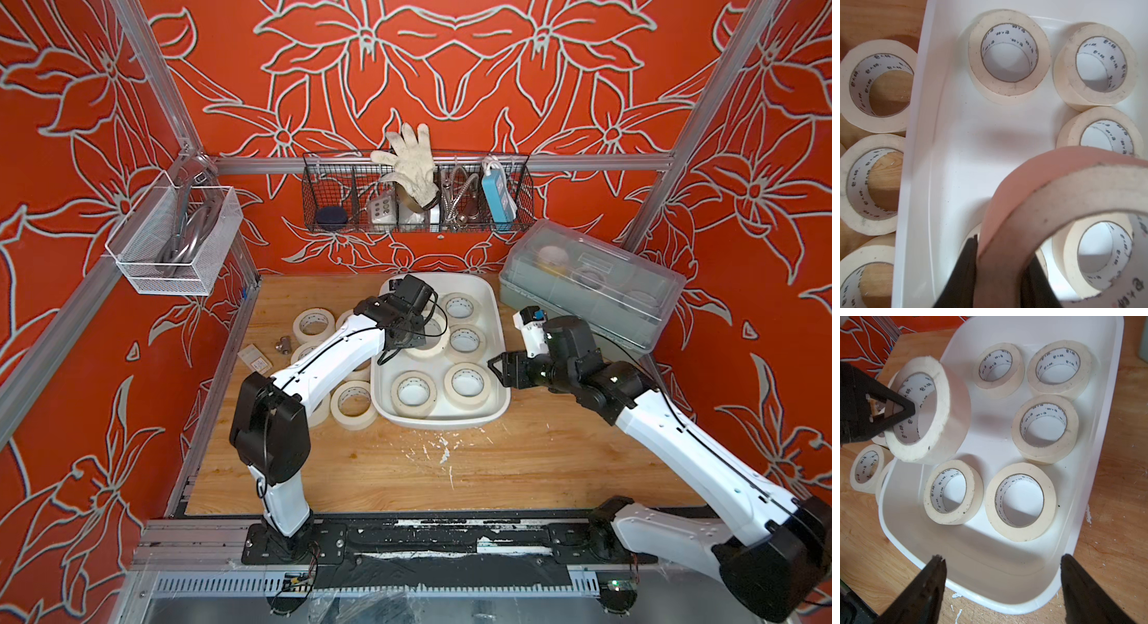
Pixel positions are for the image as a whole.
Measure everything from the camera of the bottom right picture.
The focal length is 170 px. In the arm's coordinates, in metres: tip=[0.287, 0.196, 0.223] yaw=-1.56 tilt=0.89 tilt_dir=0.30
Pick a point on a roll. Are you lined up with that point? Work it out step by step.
Roll: at (952, 403)
Spot straight below the gripper: (1044, 549)
Gap right in the image ≈ -0.069 m
Gap up in the image ≈ 0.142 m
Image right, in the arm's axes = (cos(yaw), sin(yaw)) = (cos(-1.56), sin(-1.56)) = (0.011, -1.000)
Image up, in the arm's axes = (-sin(yaw), cos(yaw)) = (1.000, 0.011)
Move = gap right * image right + gap up * image up = -0.069 * (0.011, -1.000) + 0.142 * (1.000, 0.011) = (0.141, 0.071) m
Goal = tip + move = (0.287, 0.196) + (0.141, 0.071) = (0.428, 0.267) m
Distance to move = sqrt(0.141^2 + 0.071^2) = 0.158 m
Lined up (within 0.02 m)? 0.158 >= 0.02, so no
